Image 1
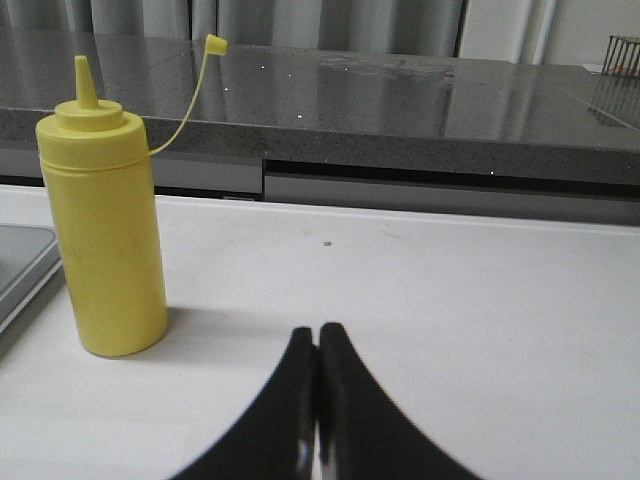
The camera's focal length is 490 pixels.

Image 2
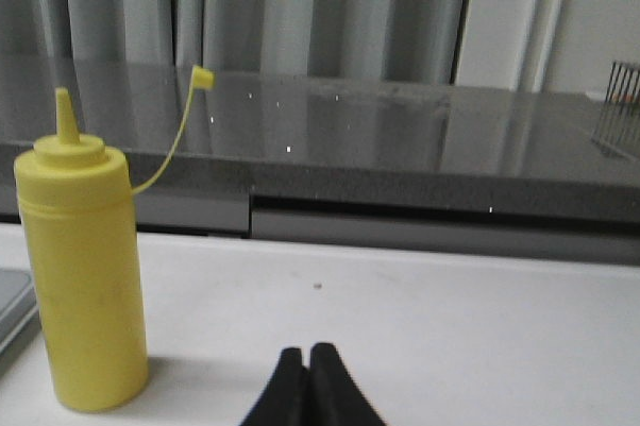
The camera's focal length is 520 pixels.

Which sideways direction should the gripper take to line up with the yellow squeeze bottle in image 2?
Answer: left
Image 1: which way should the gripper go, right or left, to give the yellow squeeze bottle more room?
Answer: right
